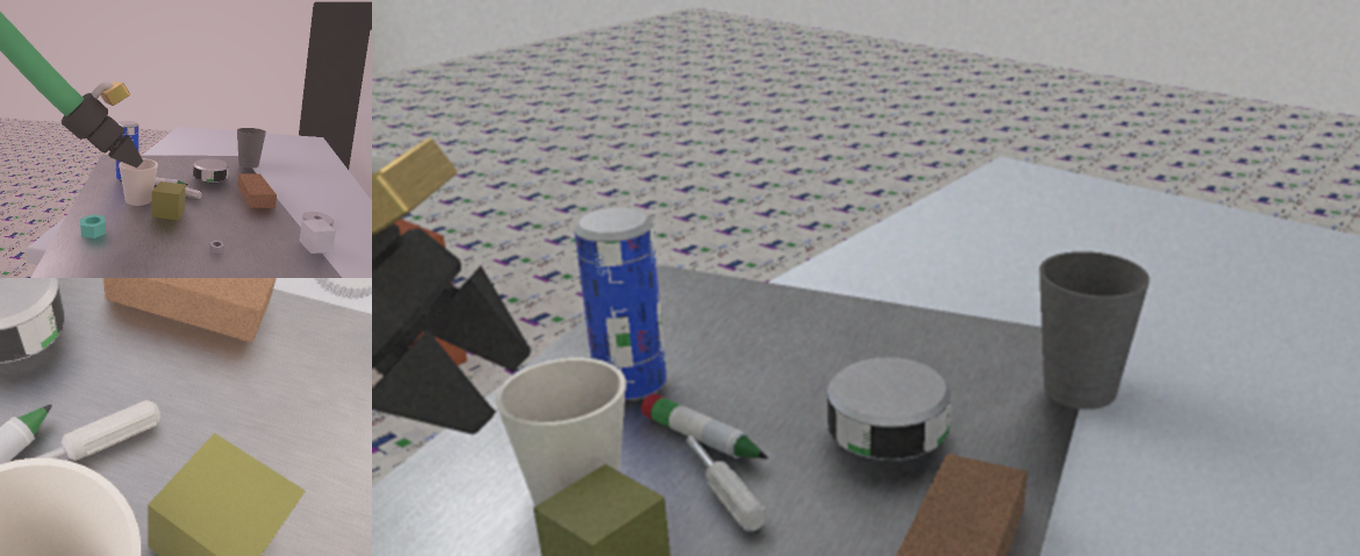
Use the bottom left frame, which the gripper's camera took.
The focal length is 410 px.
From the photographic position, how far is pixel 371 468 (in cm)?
25.3

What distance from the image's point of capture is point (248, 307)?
295 mm

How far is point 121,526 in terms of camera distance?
147 mm

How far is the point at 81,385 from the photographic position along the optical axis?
0.910 ft

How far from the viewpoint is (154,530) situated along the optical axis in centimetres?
18.8

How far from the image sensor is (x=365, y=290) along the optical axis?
0.359m
